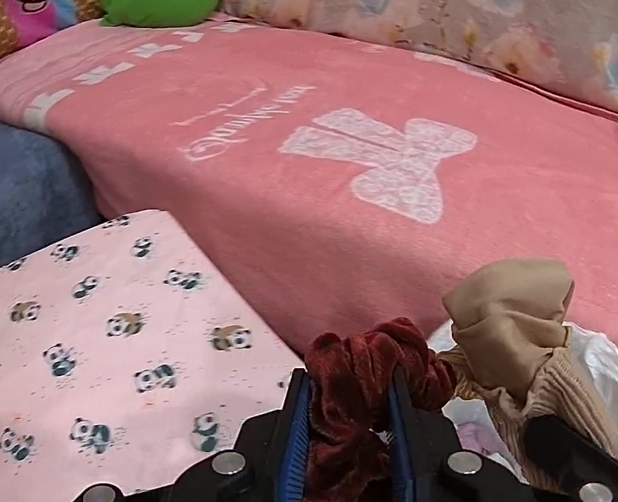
3D dist point (347, 29) to point (145, 425): 988 millimeters.
point (362, 412) depth value: 103 millimeters.
point (257, 323) z distance from camera: 382 millimeters.
point (367, 158) depth (from camera): 523 millimeters.
depth of point (590, 194): 525 millimeters.
point (257, 323) to point (362, 412) straight line: 286 millimeters.
point (145, 425) depth estimate: 295 millimeters.
distance between point (590, 194) and point (367, 158): 333 millimeters.
